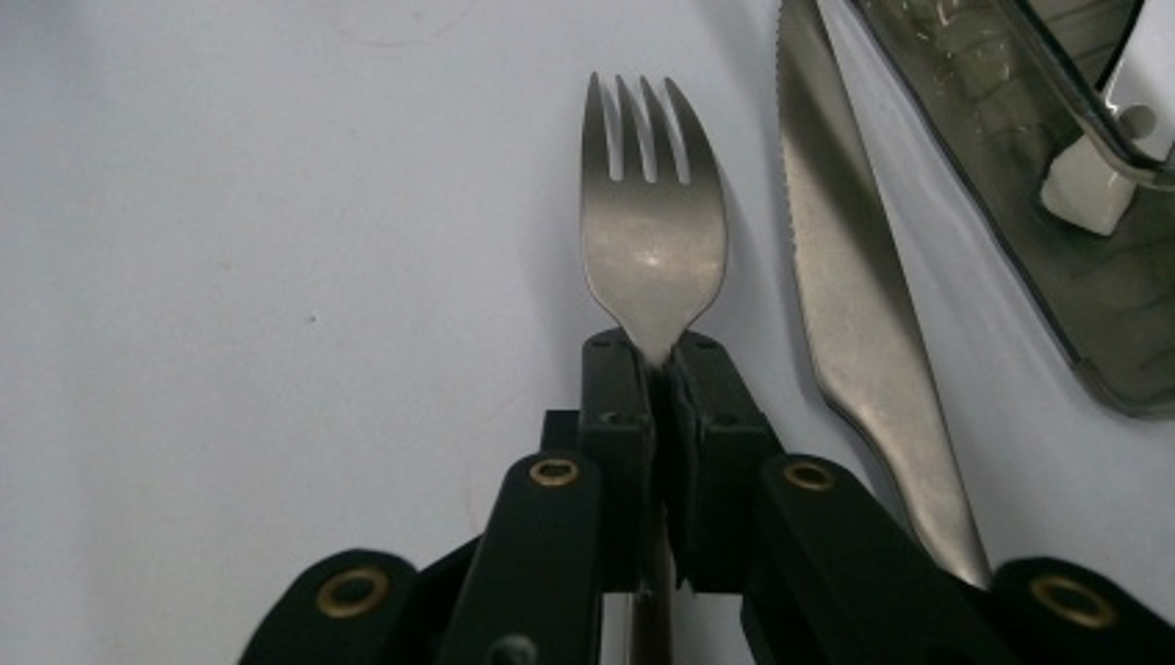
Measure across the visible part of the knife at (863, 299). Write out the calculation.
True span ≈ 2.0 cm
Edge pixels: (804, 317), (905, 287)
Span in pixels = √((905 - 804)² + (317 - 287)²) = 105 px
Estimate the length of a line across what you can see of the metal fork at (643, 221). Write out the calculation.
True span ≈ 2.3 cm
Edge pixels: (583, 221), (724, 221)
Span in pixels = 724 - 583 = 141 px
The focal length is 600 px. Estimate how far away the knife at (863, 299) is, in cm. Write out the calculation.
Distance = focal length × true span / span in pixels = 600 × 2.0 / 105 = 11.4 cm
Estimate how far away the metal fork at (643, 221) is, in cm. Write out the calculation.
Distance = focal length × true span / span in pixels = 600 × 2.3 / 141 = 9.8 cm
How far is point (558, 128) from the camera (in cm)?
12.5
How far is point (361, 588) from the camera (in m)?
0.06
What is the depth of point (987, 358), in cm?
11.1
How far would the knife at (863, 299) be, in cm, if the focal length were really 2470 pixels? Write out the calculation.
Distance = focal length × true span / span in pixels = 2470 × 2.0 / 105 = 47.0 cm
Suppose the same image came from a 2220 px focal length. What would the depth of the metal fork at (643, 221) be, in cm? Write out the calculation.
Distance = focal length × true span / span in pixels = 2220 × 2.3 / 141 = 36.2 cm
